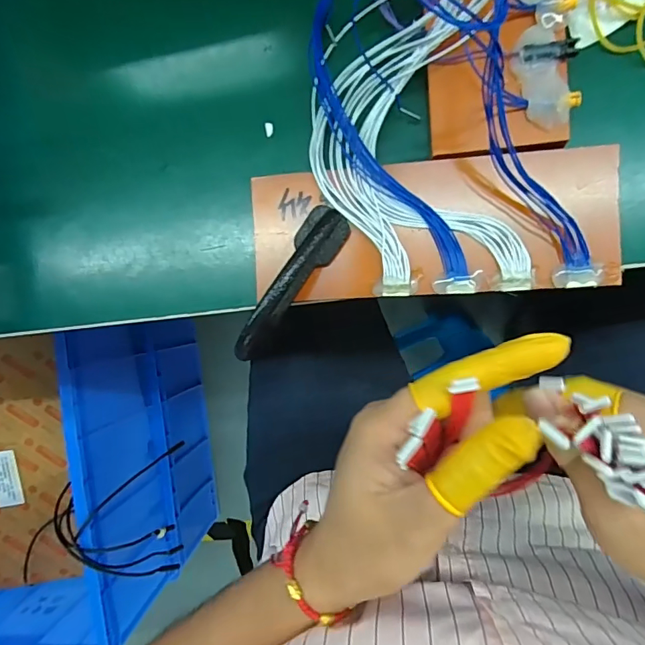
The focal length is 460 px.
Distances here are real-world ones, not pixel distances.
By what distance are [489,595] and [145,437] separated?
0.68m

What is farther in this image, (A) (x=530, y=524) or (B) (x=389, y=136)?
(A) (x=530, y=524)

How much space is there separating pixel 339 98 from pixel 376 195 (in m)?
0.06

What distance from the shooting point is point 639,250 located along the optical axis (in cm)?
26.1

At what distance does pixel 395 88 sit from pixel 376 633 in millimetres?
278

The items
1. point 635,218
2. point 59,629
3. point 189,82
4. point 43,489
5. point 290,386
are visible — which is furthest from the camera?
point 43,489

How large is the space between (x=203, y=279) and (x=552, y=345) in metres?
0.20

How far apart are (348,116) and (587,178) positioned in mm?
132

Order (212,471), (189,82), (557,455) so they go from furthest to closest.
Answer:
(212,471) → (189,82) → (557,455)

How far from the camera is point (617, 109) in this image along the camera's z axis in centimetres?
25.6

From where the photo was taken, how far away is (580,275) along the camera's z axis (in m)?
0.25

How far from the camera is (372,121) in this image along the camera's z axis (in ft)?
0.84

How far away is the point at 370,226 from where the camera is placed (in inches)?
10.21

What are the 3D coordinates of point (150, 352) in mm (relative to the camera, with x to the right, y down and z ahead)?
(-308, 54, 825)

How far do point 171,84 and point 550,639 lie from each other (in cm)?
36.5

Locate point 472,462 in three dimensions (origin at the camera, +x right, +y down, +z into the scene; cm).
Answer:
(5.9, 5.5, 18.4)

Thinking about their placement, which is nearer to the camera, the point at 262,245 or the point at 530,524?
the point at 262,245

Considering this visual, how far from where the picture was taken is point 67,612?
0.73 m

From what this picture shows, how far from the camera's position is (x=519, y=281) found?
24.9 centimetres

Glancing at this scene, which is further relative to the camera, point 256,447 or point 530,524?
point 256,447

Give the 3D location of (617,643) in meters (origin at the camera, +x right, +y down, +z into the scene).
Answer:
(0.140, 0.153, 0.220)

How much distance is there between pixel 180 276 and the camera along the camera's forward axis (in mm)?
290

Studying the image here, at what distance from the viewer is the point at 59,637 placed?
0.69 m
